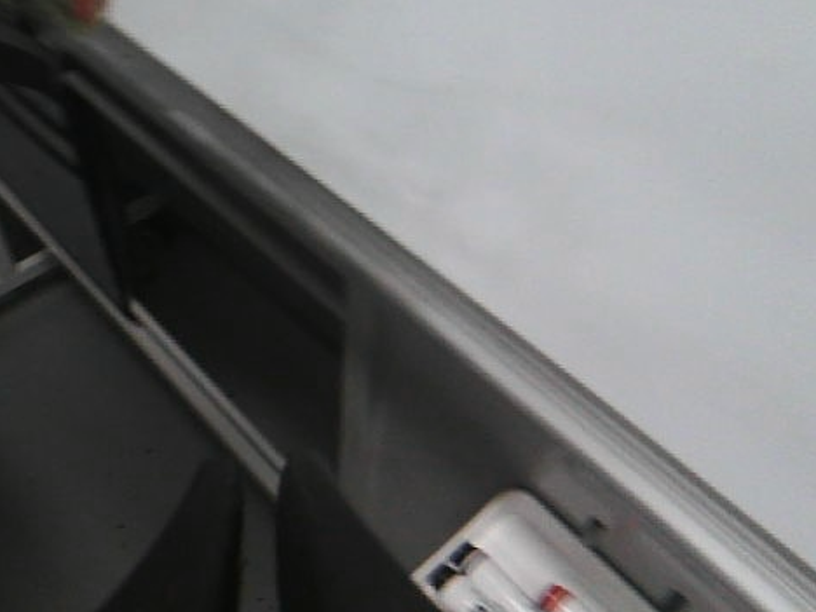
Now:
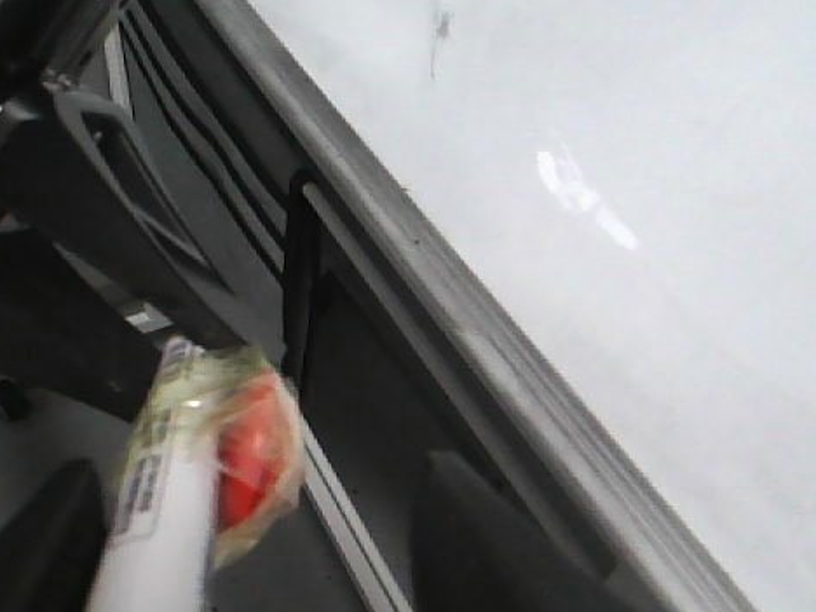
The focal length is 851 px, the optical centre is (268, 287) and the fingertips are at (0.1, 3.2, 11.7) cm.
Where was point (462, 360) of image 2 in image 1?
[172, 134]
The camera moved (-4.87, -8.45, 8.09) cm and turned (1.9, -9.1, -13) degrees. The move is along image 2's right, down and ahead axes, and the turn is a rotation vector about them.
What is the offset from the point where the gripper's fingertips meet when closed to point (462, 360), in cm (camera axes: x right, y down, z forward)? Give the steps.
In image 1: (172, 134)
Lens distortion: small
Corrected for the turn = (172, 134) rotated by (-1.9, 9.1, 13) degrees = (340, 161)
Disparity in y = 161 - 360 = -199 px
Pixels from centre = 161 - 287 = -126 px
Depth = (focal length * move down - pixels from centre * move ahead) / disparity = (851 * (-8.45) - (-126) * 8.09) / (-199) = (-7190.95 - (-1019.34)) / (-199) = -6171.61 / (-199) = 31.0 cm
Right of the camera = (x - centre x) * depth / focal length = (462 - 268) * 31.0 / 851 = 7.1 cm
Down from the camera = (y - centre y) * depth / focal length = (360 - 287) * 31.0 / 851 = 2.7 cm
Offset = (right, down, depth) - fingertips = (7.1, 2.7, 31.0) - (0.1, 3.2, 11.7) = (7.0, -0.5, 19.3) cm
Between the fingers? no
